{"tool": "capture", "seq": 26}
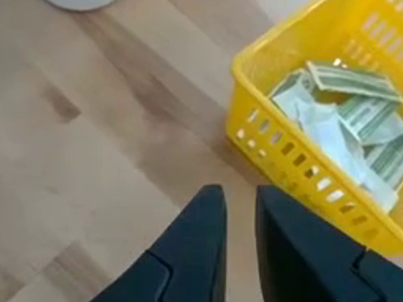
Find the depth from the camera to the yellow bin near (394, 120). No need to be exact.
290 millimetres.

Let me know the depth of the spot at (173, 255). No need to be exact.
74 millimetres.

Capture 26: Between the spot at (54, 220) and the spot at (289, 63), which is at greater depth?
The spot at (289, 63).

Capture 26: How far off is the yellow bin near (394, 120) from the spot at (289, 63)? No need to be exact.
70 millimetres.

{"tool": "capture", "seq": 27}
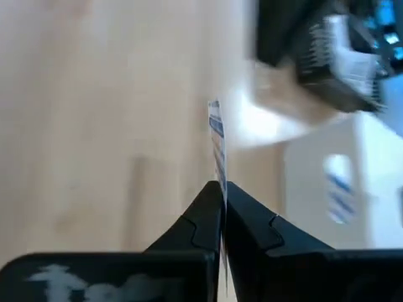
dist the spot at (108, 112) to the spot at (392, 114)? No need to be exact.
3885 millimetres.

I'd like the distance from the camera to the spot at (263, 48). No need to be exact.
152 millimetres.

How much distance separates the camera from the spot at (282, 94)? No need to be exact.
309 millimetres.

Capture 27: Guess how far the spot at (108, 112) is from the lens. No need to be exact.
170 millimetres.

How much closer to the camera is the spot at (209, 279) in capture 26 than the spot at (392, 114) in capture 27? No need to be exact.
3180 millimetres.

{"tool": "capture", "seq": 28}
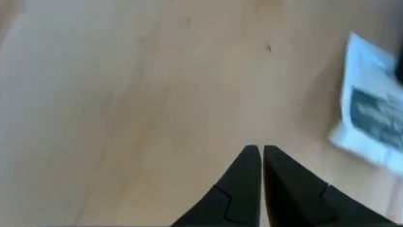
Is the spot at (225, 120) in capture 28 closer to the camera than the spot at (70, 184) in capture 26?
Yes.

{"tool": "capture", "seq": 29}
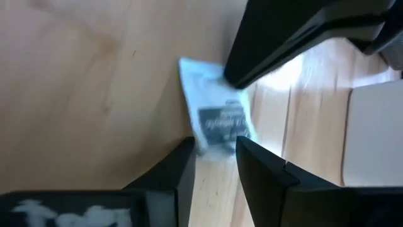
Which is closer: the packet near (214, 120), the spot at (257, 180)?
The spot at (257, 180).

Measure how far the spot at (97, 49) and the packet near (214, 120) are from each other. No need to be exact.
65 millimetres.

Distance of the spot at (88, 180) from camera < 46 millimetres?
No.

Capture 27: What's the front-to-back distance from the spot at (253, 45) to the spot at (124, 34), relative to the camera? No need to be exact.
30 millimetres.

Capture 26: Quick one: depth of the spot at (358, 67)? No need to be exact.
313 millimetres.

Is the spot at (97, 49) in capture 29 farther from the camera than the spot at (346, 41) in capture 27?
No.

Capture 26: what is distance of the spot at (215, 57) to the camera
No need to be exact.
285 millimetres.

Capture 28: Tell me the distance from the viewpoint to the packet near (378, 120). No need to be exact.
141 millimetres.

